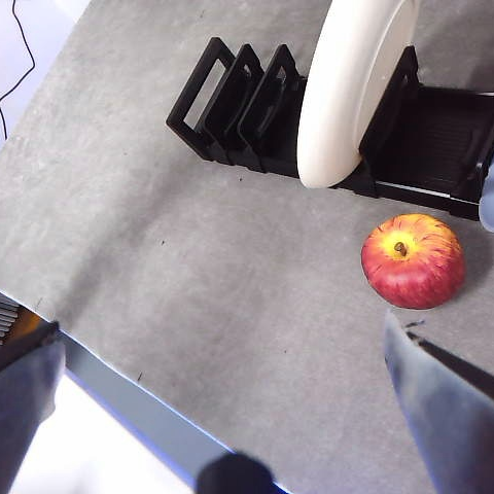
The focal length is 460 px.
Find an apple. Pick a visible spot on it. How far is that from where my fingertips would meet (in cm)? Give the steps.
Where the fingertips would meet: at (228, 335), depth ≈ 13.4 cm
Apple: at (413, 260), depth ≈ 33.8 cm
Forward = object depth - fingertip depth = 33.8 - 13.4 = 20.4 cm
Right of the fingertips ≈ 13.4 cm
Down from the fingertips ≈ -1.5 cm
Total distance = √(forward² + right² + down²) = √(20.4² + 13.4² + (-1.5)²) = 24.5 cm
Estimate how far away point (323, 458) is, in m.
0.38
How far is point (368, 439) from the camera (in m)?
0.36
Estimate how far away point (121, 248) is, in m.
0.60
